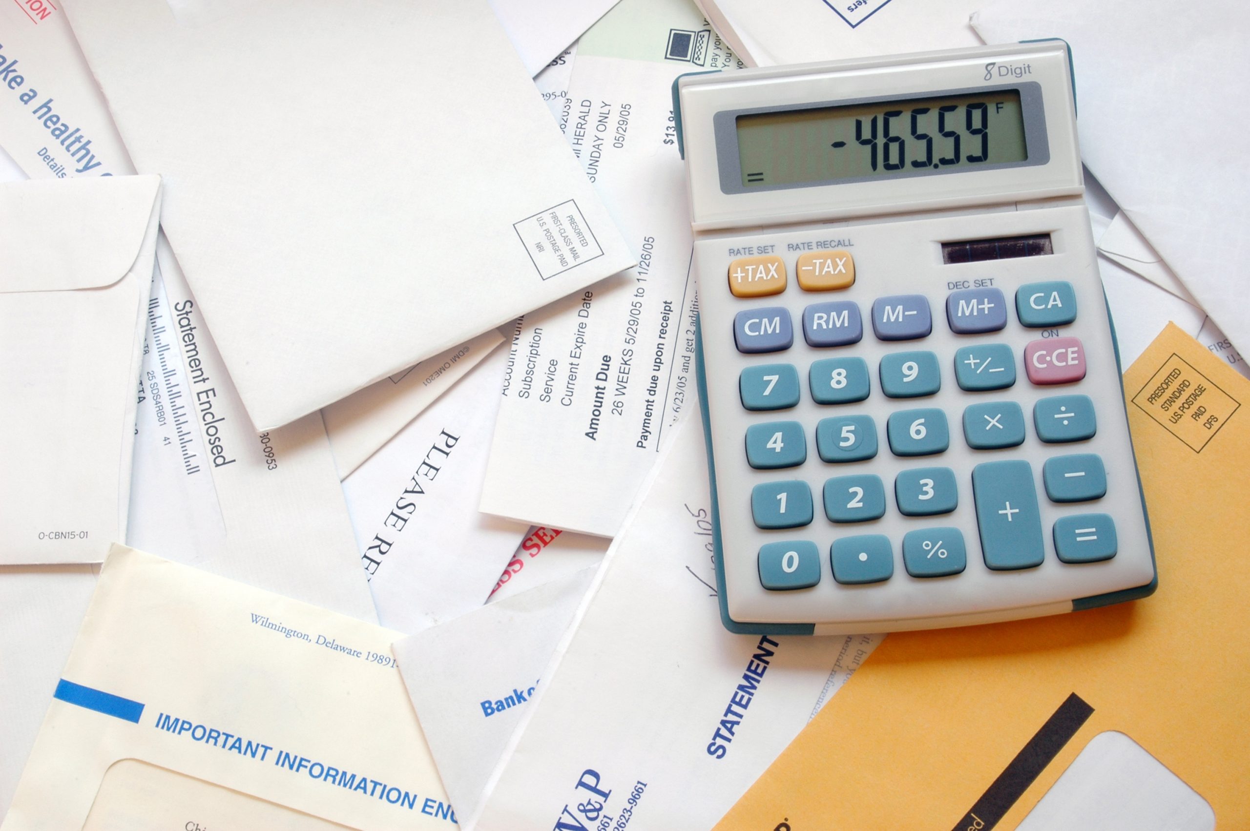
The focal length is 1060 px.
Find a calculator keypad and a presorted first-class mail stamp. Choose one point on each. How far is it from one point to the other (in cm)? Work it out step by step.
Calculator keypad: at (918, 426), depth ≈ 24.0 cm
Presorted first-class mail stamp: at (558, 239), depth ≈ 28.0 cm
Offset across the image ≈ 9.7 cm
Depth offset = 28.0 − 24.0 = 4.0 cm
Straight-line distance = √(offset across the image² + depth offset²) = √(9.7² + 4.0²) = 10.5 cm
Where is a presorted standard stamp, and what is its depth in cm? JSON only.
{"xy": [1186, 403], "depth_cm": 26.2}
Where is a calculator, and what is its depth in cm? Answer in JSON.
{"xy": [904, 346], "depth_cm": 24.6}
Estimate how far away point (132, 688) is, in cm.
26.9
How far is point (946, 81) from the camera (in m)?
0.252
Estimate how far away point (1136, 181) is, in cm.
27.1
